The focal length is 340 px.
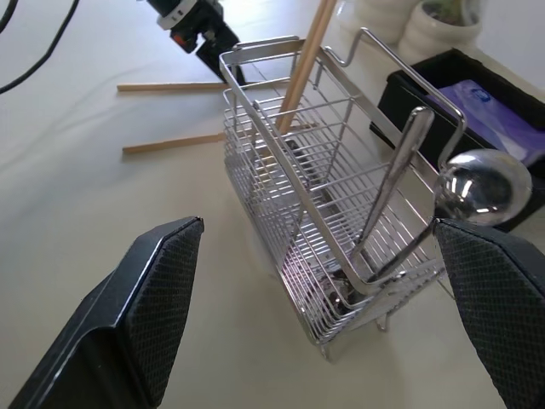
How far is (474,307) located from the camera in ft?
0.261

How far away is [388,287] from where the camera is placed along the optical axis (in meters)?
0.171

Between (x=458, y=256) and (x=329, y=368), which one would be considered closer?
(x=458, y=256)

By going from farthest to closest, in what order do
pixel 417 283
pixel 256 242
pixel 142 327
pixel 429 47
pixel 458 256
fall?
pixel 429 47
pixel 256 242
pixel 417 283
pixel 458 256
pixel 142 327

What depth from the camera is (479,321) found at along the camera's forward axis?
0.255 ft

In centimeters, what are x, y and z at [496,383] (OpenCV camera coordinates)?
(4.9, 3.9, 7.2)

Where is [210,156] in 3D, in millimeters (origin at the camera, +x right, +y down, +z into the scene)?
(-65, -54, 379)

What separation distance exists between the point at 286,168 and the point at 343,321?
0.114 metres

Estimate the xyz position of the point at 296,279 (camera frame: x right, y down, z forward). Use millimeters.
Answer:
(24, 63, 278)

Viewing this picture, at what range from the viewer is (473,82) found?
442 mm

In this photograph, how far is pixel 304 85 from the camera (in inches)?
11.37

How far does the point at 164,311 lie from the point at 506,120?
0.473 meters

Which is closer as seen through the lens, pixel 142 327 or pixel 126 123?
pixel 142 327

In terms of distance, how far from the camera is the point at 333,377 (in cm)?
25.4

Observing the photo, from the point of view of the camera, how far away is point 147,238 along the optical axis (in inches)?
2.97

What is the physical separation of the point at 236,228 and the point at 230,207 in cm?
2.6

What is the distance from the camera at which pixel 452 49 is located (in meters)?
0.479

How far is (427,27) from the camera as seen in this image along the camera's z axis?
0.498 m

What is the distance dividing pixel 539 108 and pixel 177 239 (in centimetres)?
48.6

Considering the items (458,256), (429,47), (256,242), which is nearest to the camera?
(458,256)

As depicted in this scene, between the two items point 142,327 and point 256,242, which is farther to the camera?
point 256,242

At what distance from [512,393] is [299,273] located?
0.193 metres

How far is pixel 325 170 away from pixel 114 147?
0.775 ft
